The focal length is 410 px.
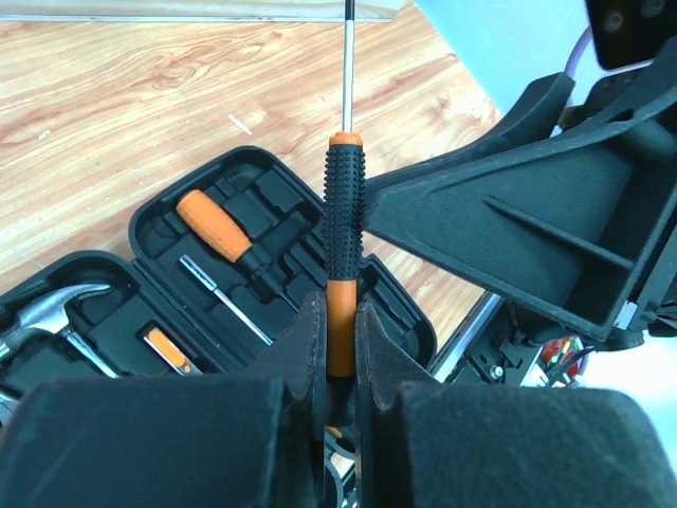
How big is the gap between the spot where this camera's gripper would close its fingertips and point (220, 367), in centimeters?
16.4

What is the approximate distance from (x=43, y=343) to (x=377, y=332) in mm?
238

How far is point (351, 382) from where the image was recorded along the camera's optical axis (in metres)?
0.076

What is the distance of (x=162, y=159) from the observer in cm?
34.5

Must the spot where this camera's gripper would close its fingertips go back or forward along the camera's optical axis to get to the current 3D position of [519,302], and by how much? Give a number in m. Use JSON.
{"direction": "back", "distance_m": 0.027}

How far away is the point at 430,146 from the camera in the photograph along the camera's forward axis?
0.509m

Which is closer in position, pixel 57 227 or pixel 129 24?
pixel 57 227

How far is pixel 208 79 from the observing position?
0.392 meters

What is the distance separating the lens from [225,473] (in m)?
0.029

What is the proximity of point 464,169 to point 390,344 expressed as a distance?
0.172ft

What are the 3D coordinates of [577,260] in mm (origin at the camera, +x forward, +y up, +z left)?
(130, -1, -74)

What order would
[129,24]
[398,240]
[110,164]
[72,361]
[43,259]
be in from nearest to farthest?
[398,240], [72,361], [43,259], [110,164], [129,24]

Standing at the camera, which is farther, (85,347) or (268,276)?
(268,276)

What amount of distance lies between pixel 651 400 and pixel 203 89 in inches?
25.13

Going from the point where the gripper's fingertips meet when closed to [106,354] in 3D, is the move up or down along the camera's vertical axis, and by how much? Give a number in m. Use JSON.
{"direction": "down", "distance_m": 0.042}

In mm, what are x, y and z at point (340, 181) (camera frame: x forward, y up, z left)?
(124, 23, 1)

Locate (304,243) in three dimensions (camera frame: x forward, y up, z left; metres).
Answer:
(0.354, 0.012, 0.035)

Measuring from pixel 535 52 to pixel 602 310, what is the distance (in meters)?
0.590

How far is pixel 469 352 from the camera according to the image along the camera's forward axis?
1.384 ft

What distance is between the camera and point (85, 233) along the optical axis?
11.79 inches

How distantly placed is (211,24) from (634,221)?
1.412 ft

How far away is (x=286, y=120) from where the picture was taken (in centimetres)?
41.9

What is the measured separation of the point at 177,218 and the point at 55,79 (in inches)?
5.89

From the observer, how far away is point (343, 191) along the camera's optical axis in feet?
0.408

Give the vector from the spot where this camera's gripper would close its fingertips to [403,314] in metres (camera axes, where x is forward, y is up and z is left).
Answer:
(0.223, -0.033, -0.053)

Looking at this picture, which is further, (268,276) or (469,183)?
(268,276)

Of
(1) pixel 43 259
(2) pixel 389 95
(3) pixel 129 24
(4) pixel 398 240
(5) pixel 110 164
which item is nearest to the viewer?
(4) pixel 398 240
